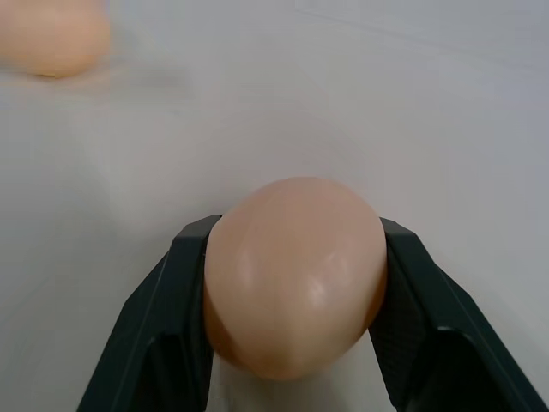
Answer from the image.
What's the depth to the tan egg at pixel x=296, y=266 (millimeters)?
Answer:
Close to 62 mm.
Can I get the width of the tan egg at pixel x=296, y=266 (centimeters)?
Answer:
Around 3.7 cm across.
